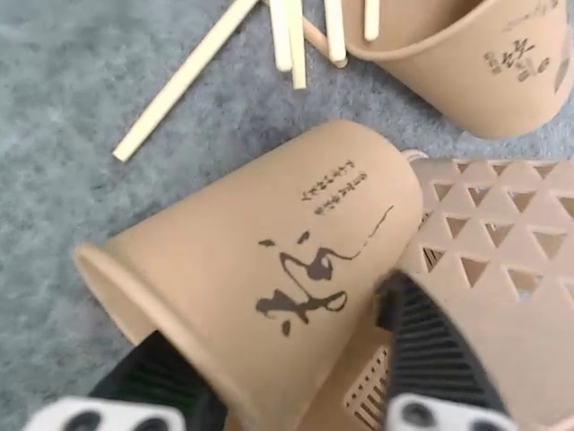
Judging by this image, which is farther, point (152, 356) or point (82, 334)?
point (82, 334)

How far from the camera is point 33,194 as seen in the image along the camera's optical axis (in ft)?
0.376

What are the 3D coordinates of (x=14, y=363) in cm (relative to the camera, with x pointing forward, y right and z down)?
(11.8, -7.8, 4.4)

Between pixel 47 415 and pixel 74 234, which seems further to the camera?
pixel 74 234

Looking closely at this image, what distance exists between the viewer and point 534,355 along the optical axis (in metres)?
0.101

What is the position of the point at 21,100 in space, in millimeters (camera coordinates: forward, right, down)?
(110, -71, -30)

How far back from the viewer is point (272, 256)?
0.329ft

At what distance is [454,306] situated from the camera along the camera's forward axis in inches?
4.79

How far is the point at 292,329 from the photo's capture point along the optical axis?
9.7cm

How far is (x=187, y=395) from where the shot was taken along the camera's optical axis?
0.275ft

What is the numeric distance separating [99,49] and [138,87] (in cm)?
1.4

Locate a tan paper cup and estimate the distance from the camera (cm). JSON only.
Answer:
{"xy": [270, 233], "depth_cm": 10.3}

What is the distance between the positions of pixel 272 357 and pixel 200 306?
0.021 meters

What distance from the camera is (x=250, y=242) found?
3.93 inches

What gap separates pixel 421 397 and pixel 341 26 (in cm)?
12.2

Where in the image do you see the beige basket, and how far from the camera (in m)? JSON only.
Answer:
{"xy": [484, 243], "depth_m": 0.134}

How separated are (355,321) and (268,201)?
0.042 metres

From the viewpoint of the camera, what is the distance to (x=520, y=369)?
0.327ft
